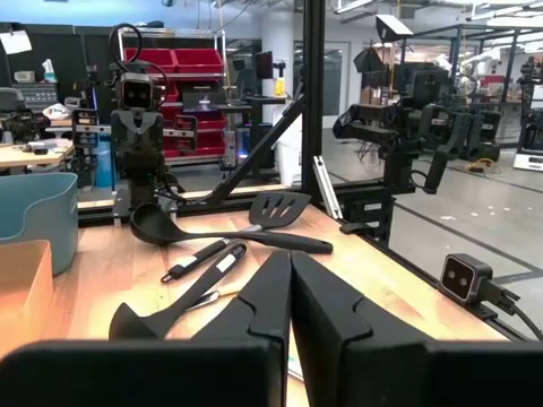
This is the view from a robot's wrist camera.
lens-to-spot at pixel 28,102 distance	14.2 ft.
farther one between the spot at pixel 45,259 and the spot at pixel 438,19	The spot at pixel 438,19.
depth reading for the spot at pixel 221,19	15.9 ft.
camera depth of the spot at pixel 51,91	14.3 ft.
